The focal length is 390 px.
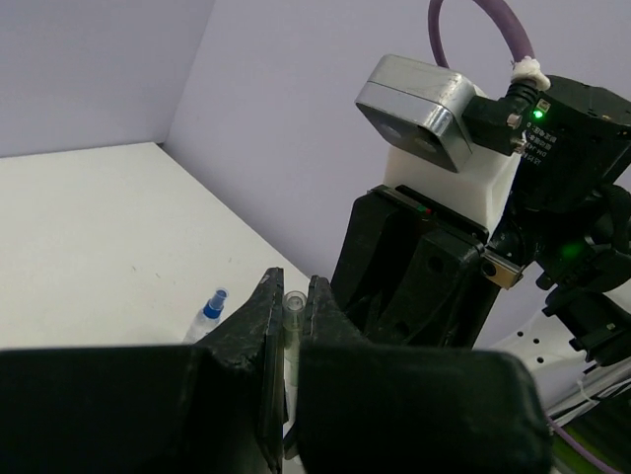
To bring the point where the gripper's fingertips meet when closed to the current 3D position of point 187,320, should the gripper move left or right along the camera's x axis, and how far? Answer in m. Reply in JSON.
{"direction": "left", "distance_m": 0.180}

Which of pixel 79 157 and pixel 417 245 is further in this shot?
pixel 79 157

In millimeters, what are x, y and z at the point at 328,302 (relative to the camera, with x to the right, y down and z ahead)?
(4, 18, 112)

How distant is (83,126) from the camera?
73.1cm

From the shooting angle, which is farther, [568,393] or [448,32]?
[568,393]

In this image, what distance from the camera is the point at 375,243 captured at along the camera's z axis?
6.69 inches

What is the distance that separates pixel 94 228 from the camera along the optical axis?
0.592m

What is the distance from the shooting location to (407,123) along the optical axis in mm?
140

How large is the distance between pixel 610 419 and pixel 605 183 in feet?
9.392

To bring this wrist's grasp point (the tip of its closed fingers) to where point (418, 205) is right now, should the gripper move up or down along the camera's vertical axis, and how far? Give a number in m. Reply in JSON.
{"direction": "up", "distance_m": 0.032}

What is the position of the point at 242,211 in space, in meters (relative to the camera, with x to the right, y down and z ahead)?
(-0.172, -0.067, 0.909)

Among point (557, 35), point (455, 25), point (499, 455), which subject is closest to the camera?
point (499, 455)

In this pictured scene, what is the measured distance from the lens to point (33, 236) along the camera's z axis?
1.733 ft

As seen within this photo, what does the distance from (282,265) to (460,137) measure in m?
0.644

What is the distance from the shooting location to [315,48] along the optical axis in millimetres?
710

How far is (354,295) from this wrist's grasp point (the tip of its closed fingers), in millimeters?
37

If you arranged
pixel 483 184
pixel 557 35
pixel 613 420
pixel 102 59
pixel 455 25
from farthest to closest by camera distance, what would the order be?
pixel 613 420 → pixel 102 59 → pixel 455 25 → pixel 557 35 → pixel 483 184

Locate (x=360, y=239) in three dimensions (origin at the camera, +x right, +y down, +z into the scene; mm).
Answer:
(20, 0, 176)

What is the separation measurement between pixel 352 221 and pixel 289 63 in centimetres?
65.7

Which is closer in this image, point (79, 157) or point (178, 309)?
point (178, 309)

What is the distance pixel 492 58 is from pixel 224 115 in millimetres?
540

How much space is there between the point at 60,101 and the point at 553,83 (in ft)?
2.456

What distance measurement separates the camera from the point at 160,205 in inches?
27.84

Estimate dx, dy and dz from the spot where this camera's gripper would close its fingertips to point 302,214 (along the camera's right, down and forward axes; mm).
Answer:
(-23, -72, 686)

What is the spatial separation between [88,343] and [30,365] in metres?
0.514

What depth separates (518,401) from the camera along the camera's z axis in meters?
0.031

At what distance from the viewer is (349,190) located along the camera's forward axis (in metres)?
0.767
